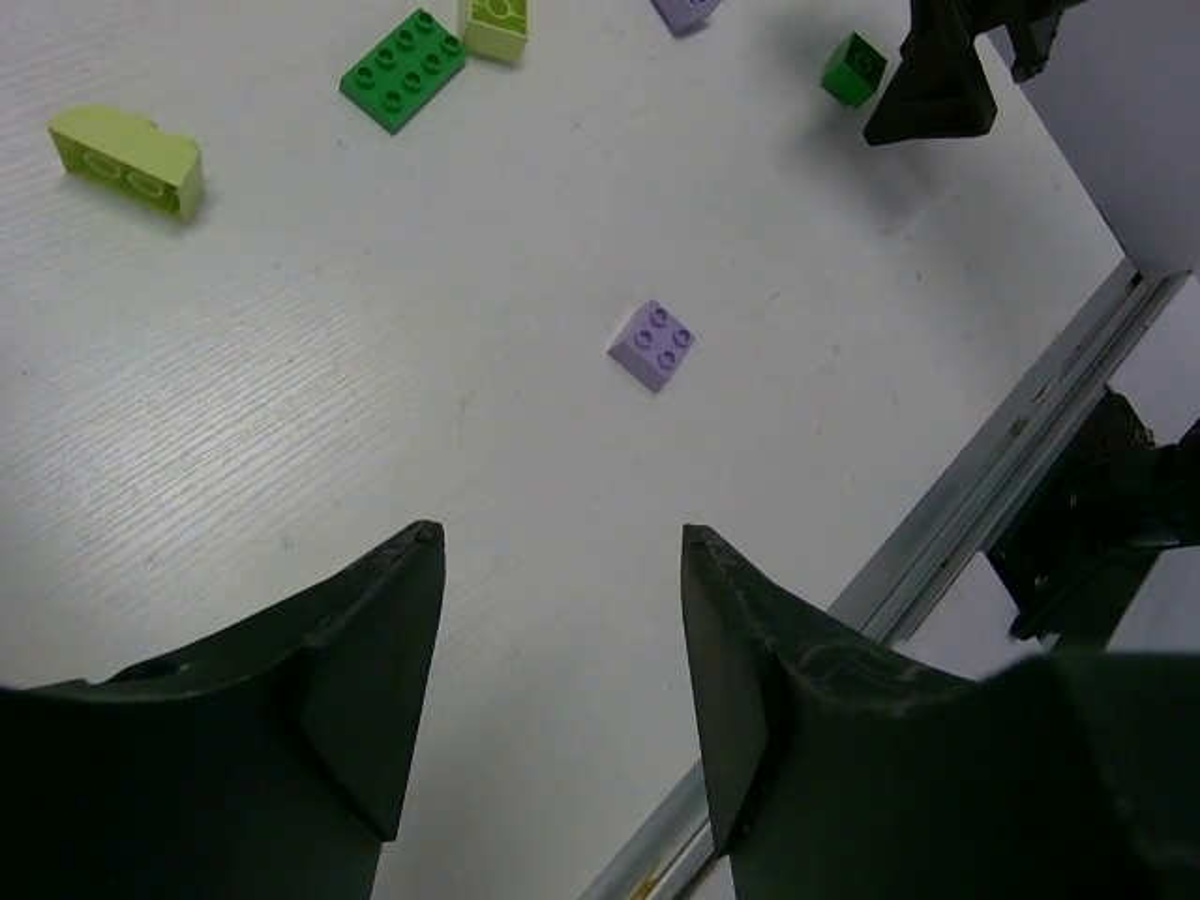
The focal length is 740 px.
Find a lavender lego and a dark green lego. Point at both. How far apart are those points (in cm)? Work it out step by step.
Lavender lego: pixel (651, 347), depth ≈ 37.4 cm
Dark green lego: pixel (419, 57), depth ≈ 36.3 cm
Gap across the image ≈ 18.4 cm
Depth gap = 37.4 − 36.3 = 1.1 cm
Straight-line distance = √(gap across the image² + depth gap²) = √(18.4² + 1.1²) = 18.4 cm
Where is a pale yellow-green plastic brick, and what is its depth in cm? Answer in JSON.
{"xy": [109, 145], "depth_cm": 27.6}
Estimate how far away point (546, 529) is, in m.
0.352
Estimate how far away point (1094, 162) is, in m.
0.629
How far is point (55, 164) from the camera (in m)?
0.295
